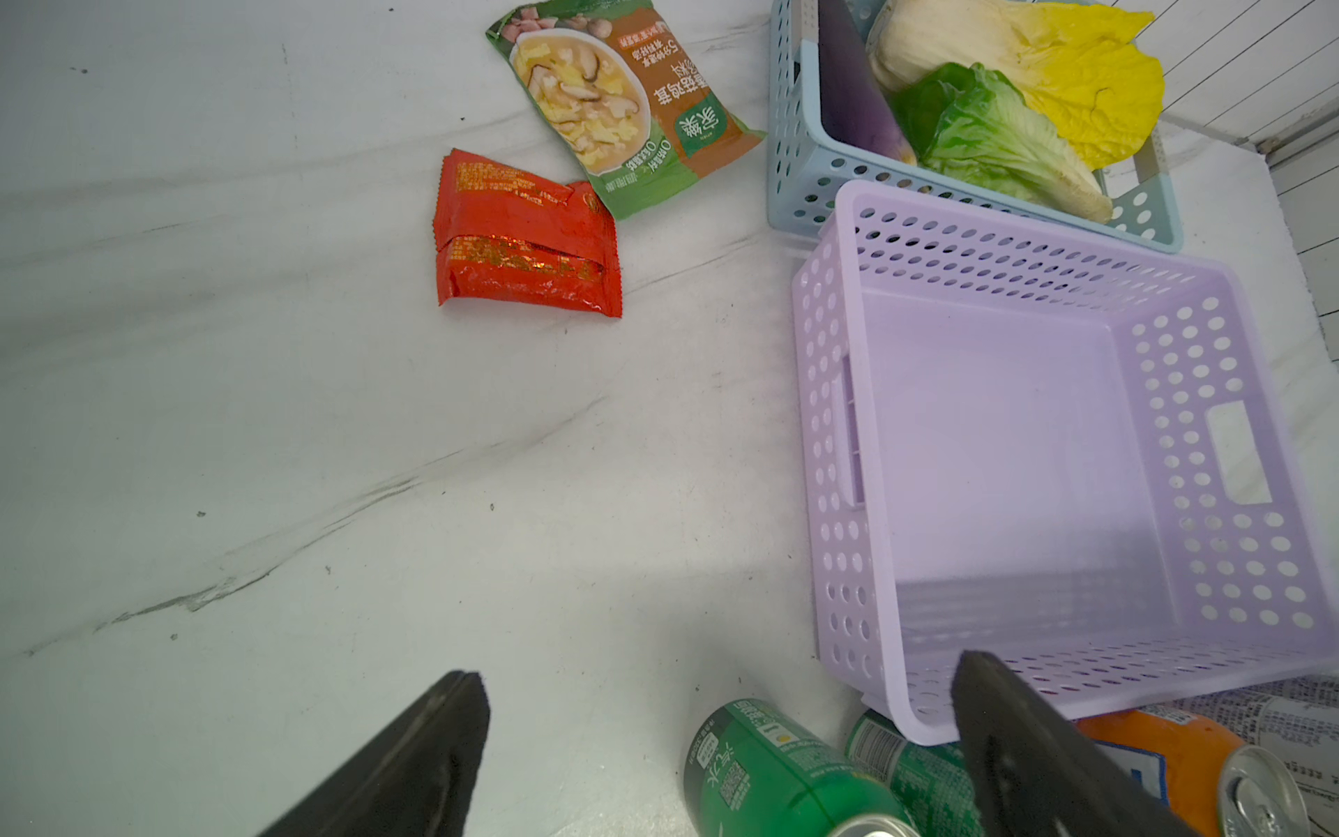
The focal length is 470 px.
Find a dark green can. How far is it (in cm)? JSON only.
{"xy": [769, 782], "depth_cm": 17.6}
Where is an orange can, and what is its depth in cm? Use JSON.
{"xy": [1224, 786], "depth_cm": 19.1}
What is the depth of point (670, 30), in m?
0.328
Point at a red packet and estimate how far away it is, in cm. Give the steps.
Location: (527, 245)
Opposite edges: (433, 225), (615, 239)
Apparent size = sqrt((615 - 433)^2 + (239 - 225)^2) = 183 px
Physical size ≈ 9.7 cm
Distance = focal length * physical size / apparent size = 470 * 9.7 / 183 = 24.9 cm
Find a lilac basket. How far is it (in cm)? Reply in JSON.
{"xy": [1057, 503], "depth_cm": 35.1}
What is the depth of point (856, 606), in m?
0.225
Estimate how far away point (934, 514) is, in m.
0.317
